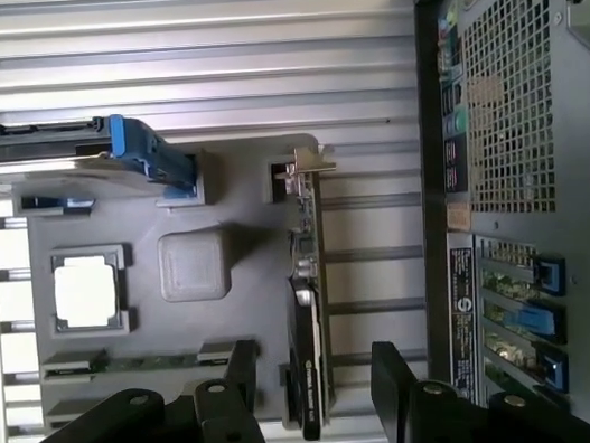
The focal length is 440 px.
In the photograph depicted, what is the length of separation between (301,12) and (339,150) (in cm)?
10.7

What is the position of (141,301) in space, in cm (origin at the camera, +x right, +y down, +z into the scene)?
(-11.3, 5.9, 32.2)

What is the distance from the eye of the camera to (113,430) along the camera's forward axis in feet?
0.273

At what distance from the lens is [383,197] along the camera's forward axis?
1.091ft

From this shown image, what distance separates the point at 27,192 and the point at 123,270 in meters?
0.091

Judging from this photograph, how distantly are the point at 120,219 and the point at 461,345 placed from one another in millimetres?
263

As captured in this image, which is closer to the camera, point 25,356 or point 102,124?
point 102,124

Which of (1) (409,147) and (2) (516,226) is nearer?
(2) (516,226)

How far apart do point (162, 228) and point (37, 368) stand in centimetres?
14.6

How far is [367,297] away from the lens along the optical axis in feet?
1.095

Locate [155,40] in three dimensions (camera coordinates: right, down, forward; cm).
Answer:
(-10.6, -13.7, 32.7)

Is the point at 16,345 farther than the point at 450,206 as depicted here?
Yes

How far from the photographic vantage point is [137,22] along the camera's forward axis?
1.070ft

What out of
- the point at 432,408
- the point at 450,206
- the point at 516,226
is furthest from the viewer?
the point at 450,206

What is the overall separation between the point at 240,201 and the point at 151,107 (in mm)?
99

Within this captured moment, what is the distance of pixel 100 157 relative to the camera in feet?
0.570

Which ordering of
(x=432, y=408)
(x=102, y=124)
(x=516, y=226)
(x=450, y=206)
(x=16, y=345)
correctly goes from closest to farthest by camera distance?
(x=432, y=408) < (x=102, y=124) < (x=516, y=226) < (x=450, y=206) < (x=16, y=345)

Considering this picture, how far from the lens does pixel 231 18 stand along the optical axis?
0.327 m

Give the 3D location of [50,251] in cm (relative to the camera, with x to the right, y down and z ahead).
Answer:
(-17.6, 2.1, 31.1)

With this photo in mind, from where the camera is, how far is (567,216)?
18.0cm

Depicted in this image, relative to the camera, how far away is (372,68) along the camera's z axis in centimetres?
33.0

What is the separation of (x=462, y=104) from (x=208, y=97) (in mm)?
179

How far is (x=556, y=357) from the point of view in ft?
0.619
